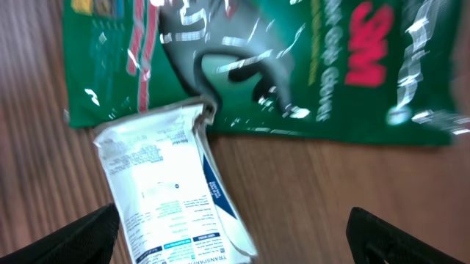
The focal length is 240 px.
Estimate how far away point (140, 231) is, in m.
0.153
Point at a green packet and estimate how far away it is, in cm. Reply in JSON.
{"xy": [320, 69], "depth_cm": 16.9}
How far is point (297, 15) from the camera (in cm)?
16.8
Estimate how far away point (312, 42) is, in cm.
16.7
